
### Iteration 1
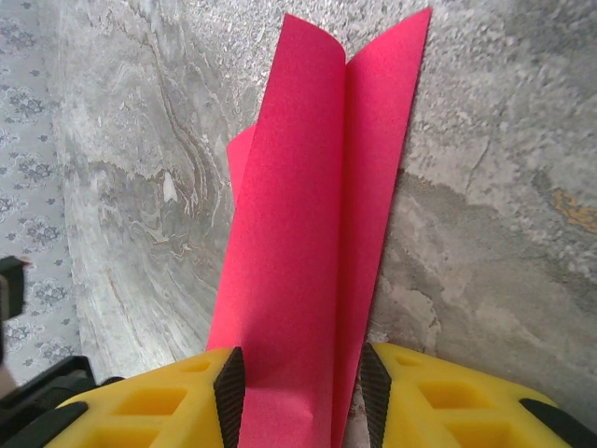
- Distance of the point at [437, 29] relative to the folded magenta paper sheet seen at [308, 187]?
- About 0.044 meters
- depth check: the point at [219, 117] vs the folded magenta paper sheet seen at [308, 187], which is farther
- The point at [219, 117]
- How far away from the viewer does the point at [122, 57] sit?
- About 0.256 meters
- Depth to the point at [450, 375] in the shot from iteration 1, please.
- About 0.072 meters

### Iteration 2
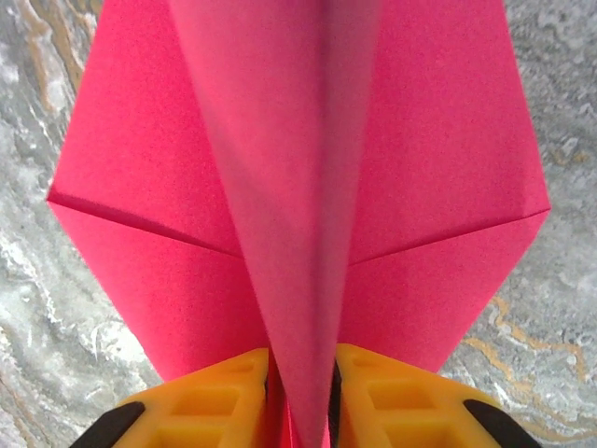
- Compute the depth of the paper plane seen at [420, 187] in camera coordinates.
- About 0.080 meters
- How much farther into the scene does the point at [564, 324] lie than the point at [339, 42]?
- About 0.022 meters
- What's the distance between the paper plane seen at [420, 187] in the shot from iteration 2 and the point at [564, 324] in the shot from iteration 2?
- About 0.053 meters
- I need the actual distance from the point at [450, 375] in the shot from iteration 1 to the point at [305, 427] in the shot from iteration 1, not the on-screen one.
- About 0.046 meters
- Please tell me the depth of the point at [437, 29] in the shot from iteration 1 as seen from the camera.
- About 0.077 meters
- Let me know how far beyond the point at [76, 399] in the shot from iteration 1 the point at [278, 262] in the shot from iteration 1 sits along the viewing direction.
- About 0.027 meters
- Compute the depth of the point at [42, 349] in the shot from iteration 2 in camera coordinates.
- About 0.096 meters
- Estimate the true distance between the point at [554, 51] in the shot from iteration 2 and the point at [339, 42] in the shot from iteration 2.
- About 0.044 meters
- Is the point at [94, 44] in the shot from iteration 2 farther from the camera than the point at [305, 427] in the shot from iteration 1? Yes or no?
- No
